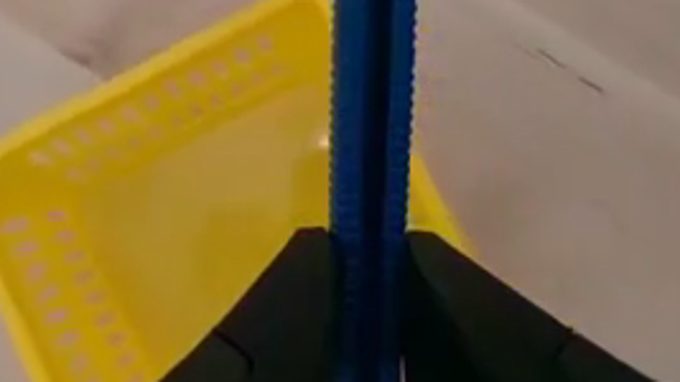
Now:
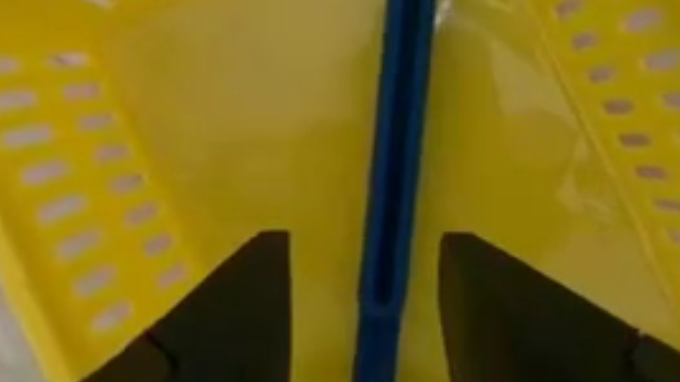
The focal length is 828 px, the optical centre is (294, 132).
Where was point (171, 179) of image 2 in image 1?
[125, 293]
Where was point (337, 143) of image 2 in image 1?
[236, 266]
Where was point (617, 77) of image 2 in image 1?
hidden
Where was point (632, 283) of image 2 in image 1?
hidden
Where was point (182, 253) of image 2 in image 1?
[132, 344]
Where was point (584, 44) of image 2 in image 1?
hidden
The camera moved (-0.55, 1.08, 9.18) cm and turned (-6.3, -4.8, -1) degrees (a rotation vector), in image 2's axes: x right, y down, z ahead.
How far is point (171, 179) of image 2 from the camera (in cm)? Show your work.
Match in image 1: (125, 293)
Lens distortion: small
Without the rotation = (125, 293) rotated by (6.3, 4.8, 1) degrees = (196, 196)
Parallax in x = 196 - 171 = 25 px
Pixels from centre = 196 - 294 = -98 px
Depth = (focal length * move right - pixels from centre * move ahead) / parallax = (828 * (-0.55) - (-98) * 9.18) / 25 = (-455.4 - (-899.64)) / 25 = 444.24 / 25 = 17.8 cm
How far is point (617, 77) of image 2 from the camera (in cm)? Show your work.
Match in image 1: hidden, so can't triangulate
Estimated depth: about 14.9 cm
